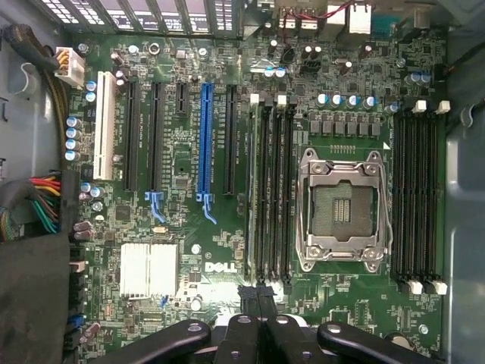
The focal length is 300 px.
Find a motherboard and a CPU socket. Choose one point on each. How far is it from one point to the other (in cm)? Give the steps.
Motherboard: at (238, 163), depth ≈ 25.0 cm
CPU socket: at (342, 214), depth ≈ 25.0 cm
Offset across the image ≈ 9.7 cm
Depth offset = 25.0 - 25.0 = 0.0 cm
Straight-line distance = sqrt(offset across the image^2 + depth offset^2) = sqrt(9.7^2 + 0.0^2) = 9.7 cm
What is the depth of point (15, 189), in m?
0.184
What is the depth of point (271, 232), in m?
0.248
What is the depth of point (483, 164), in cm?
22.2
